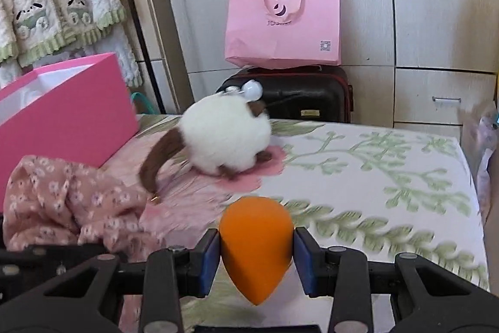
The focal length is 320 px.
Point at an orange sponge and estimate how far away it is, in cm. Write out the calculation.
Position in the image: (255, 228)
Endpoints: (253, 303), (257, 197)
Size in the image = sqrt((257 - 253)^2 + (303 - 197)^2) = 106 px
Real size: about 4.7 cm
Distance from the camera = focal length * real size / size in the image = 320 * 4.7 / 106 = 14.2 cm
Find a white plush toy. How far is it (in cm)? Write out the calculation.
Position in the image: (224, 131)
Endpoints: (140, 169), (268, 118)
Size in the image = sqrt((268 - 140)^2 + (169 - 118)^2) = 138 px
Real size: about 12.1 cm
Distance from the camera = focal length * real size / size in the image = 320 * 12.1 / 138 = 28.1 cm
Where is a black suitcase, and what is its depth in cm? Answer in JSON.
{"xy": [311, 92], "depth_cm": 77.8}
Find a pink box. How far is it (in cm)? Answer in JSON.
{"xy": [71, 109], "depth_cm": 29.8}
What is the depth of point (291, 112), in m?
0.81
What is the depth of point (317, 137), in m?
0.33
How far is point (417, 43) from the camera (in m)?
0.81
